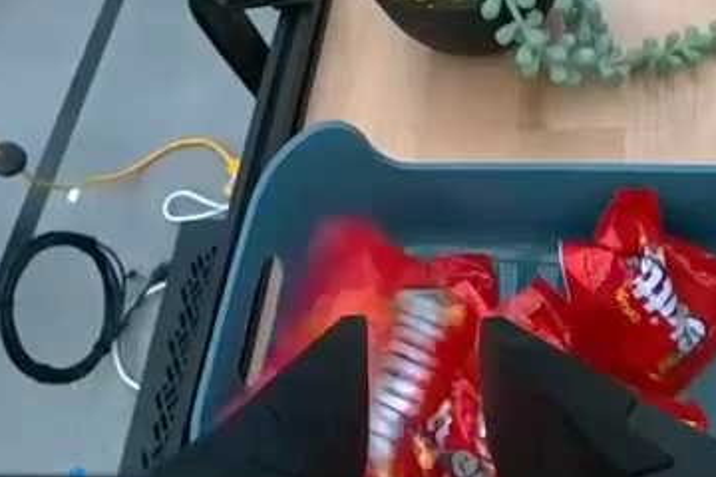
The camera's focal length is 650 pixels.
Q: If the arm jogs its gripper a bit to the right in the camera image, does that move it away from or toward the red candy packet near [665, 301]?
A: Toward
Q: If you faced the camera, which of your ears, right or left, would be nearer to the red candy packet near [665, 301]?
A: Left
